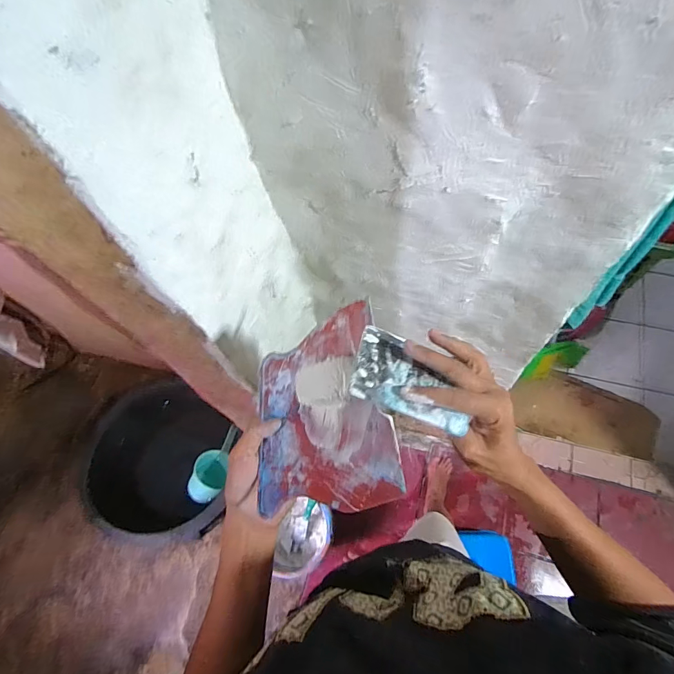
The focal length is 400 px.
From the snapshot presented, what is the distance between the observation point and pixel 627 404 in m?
1.515

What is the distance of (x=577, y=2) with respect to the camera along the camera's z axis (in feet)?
0.946

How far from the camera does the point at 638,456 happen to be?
4.766ft

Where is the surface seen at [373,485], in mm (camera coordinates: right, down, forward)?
(29, 116, 302)

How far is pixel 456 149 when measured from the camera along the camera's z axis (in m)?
0.425

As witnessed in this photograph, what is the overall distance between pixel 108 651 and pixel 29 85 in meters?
1.690

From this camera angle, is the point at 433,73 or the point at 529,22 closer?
the point at 529,22

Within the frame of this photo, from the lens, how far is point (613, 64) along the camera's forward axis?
313mm

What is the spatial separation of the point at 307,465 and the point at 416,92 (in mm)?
363

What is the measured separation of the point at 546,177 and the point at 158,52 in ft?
1.253

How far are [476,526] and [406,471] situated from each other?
0.302 metres

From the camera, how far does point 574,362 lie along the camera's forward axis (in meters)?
1.626

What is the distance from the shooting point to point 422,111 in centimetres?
40.1

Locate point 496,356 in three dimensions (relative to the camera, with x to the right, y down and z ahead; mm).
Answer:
(328, 42, 792)

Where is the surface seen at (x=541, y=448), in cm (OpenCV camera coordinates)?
(77.8, 42.7, 143.6)

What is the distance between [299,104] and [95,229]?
243 mm

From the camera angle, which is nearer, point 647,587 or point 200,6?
point 647,587

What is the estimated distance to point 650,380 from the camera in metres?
1.701

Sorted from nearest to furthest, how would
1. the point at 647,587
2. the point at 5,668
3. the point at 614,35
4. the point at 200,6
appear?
1. the point at 614,35
2. the point at 647,587
3. the point at 200,6
4. the point at 5,668

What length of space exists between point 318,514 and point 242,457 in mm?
1058

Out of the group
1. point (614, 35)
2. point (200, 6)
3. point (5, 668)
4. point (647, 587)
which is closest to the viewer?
point (614, 35)

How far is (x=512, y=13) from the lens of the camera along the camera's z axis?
0.310m

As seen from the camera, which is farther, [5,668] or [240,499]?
[5,668]
